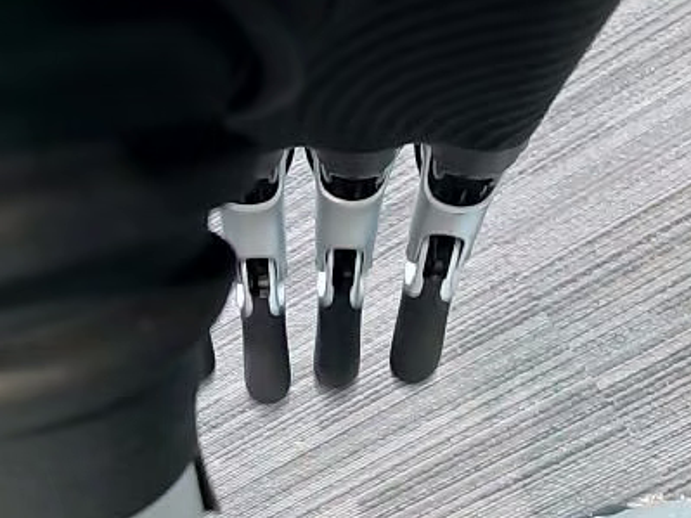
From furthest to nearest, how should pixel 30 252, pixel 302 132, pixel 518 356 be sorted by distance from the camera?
pixel 518 356 → pixel 302 132 → pixel 30 252

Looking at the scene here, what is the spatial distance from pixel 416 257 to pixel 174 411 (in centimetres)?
9.2

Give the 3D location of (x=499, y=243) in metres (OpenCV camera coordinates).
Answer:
(0.169, -0.015, 0.606)

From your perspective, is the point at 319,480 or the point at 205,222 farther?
the point at 319,480

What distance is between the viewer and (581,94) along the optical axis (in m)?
0.64

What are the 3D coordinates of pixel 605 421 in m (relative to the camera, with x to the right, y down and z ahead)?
(0.257, 0.163, 0.526)

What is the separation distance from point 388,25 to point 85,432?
0.06m

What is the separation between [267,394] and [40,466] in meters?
0.13

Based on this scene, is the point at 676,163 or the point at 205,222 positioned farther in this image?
the point at 676,163

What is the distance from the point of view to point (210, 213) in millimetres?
66

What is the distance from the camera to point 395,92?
0.08 metres

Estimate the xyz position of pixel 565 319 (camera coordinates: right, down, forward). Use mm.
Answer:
(228, 65, 565)

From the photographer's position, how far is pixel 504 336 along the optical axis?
1.879 feet

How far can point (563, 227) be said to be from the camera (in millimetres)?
596

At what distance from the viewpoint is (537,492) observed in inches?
20.40

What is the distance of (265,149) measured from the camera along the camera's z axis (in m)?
0.07

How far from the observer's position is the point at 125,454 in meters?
0.07

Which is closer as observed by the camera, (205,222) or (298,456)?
(205,222)

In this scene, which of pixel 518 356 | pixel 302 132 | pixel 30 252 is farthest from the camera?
pixel 518 356

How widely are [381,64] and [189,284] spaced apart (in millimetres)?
38

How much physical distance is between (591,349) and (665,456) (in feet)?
0.39

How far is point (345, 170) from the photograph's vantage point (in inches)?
4.57

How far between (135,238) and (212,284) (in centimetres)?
1.2
